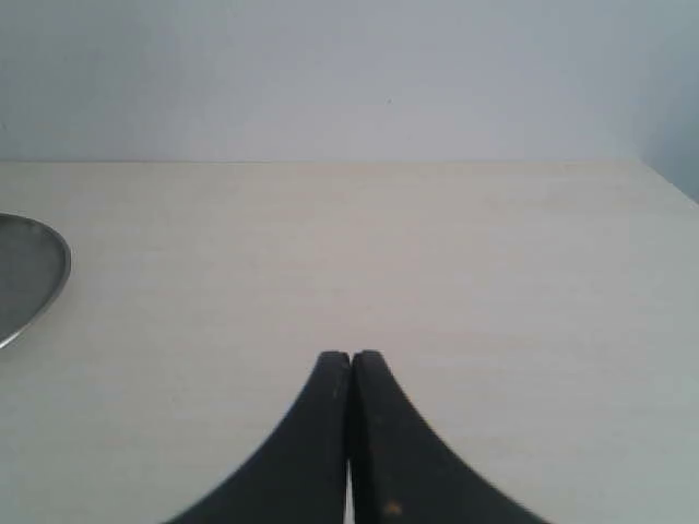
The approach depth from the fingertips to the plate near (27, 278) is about 30.2 cm.
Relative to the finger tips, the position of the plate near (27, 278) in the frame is higher.
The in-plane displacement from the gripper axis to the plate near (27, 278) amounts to 25.5 cm to the left and 11.1 cm down.
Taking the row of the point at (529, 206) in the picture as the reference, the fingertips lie below it.
